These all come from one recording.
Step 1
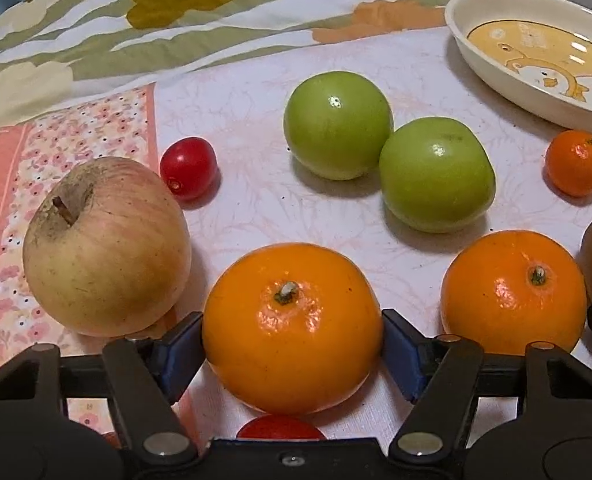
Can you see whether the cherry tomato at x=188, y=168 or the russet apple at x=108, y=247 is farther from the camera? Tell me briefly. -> The cherry tomato is farther.
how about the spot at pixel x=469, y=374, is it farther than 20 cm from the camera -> no
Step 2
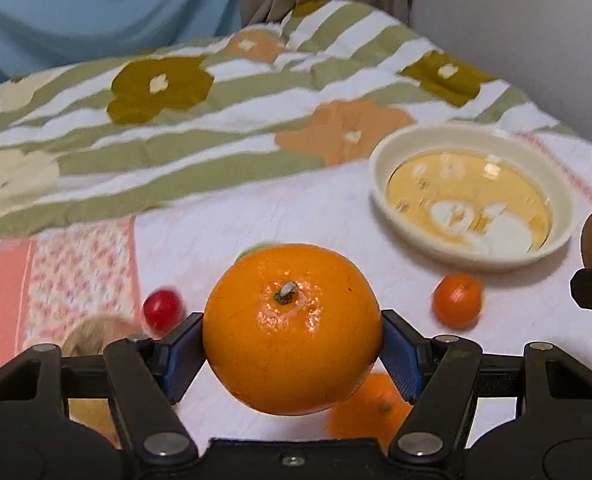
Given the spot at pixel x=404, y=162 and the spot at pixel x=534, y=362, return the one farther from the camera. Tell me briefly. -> The spot at pixel x=404, y=162 is the farther one.
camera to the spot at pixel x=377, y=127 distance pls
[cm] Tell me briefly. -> Its depth is about 80.1 cm.
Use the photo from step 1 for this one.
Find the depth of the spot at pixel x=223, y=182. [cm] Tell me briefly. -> It's about 23.1 cm away.
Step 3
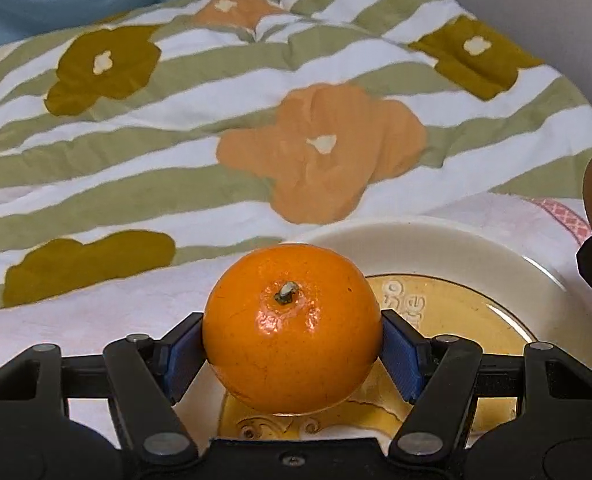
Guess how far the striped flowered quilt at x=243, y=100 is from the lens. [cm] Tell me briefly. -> 63.0 cm or so.
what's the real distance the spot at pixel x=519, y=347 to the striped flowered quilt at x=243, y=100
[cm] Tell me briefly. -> Just about 55.0 cm.
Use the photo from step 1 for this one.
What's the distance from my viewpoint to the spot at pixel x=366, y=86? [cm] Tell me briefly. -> It's 20.0 cm away.
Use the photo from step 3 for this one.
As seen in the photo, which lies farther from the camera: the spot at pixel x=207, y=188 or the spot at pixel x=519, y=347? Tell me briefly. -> The spot at pixel x=207, y=188.
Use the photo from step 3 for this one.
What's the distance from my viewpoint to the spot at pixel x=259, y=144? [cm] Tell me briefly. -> The depth is 57.8 cm.
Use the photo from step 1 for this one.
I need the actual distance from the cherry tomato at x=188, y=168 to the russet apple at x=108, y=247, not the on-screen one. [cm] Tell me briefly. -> Around 8.4 cm.
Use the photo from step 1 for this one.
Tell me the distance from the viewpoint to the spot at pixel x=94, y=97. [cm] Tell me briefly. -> Depth: 63.8 cm.
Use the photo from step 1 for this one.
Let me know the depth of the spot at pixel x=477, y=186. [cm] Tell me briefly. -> Approximately 17.0 cm.
